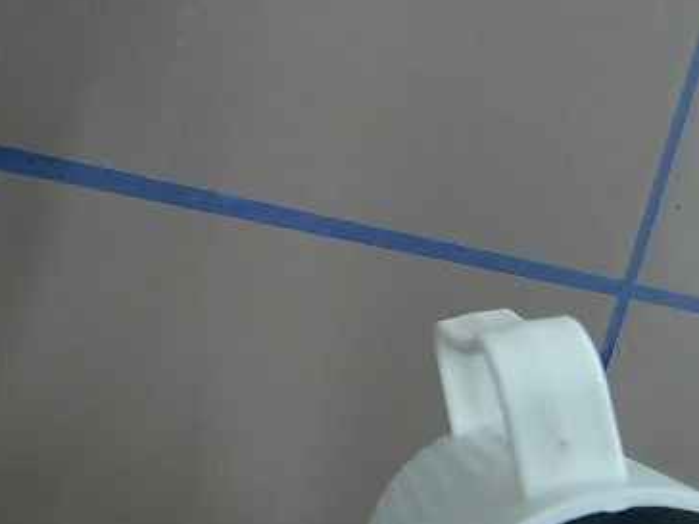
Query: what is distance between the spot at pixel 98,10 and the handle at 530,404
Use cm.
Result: Around 26.1 cm.
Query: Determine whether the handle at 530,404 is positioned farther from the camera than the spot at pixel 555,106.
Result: No
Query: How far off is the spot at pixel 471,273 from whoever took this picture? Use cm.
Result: Estimated at 48.4 cm.
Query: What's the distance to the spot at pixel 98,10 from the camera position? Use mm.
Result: It's about 357 mm away.
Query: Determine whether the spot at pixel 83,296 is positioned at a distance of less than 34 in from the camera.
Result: Yes
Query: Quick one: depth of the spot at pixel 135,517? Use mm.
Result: 419 mm.
